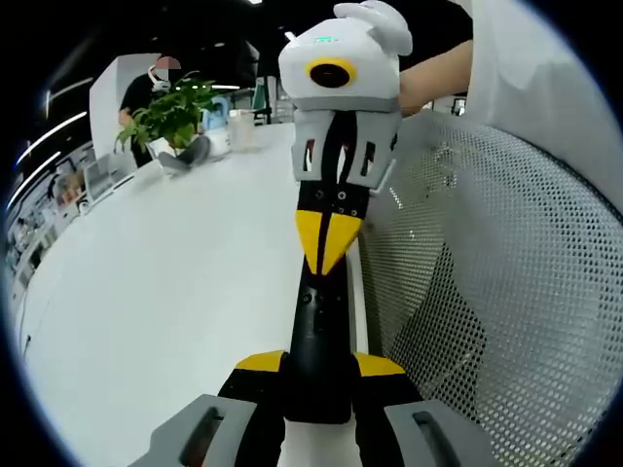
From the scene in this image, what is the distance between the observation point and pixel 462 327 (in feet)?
0.448

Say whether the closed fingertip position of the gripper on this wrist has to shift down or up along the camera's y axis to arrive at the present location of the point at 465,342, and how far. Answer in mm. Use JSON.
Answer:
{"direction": "down", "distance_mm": 24}

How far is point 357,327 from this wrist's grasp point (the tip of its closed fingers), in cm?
3.6

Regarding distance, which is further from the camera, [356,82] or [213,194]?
[213,194]

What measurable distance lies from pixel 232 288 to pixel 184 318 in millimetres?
54

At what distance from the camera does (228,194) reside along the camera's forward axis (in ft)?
1.061

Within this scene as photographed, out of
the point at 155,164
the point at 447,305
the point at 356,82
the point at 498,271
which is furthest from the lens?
the point at 155,164

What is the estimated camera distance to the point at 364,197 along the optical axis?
5.55 inches

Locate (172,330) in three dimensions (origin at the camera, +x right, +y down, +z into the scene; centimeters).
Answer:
(-12.8, 6.7, 13.3)

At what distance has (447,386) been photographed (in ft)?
0.377

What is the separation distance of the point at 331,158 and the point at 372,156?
33mm

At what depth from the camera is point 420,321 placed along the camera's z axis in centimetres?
16.6

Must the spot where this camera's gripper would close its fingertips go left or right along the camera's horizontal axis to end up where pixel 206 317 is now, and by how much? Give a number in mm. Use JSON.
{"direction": "left", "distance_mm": 94}

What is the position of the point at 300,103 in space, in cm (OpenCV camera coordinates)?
(-1.6, -11.1, 12.5)

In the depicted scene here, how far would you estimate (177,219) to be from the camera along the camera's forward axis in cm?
26.7

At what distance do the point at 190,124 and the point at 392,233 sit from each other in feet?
2.110

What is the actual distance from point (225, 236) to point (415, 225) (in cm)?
21.9

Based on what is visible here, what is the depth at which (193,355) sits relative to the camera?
0.120 meters

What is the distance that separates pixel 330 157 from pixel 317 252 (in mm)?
76

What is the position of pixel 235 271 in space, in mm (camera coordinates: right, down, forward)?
(-84, 19, 187)

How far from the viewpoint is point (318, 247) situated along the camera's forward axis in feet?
0.514

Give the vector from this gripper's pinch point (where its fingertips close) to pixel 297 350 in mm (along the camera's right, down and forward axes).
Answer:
(-14, 15, 1)

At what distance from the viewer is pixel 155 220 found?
10.69 inches

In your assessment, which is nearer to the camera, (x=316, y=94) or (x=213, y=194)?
(x=316, y=94)

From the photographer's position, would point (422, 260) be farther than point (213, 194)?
No

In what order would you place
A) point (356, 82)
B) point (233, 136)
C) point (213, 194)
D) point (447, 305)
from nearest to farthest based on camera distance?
point (356, 82), point (447, 305), point (213, 194), point (233, 136)

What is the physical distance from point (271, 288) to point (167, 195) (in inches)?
15.01
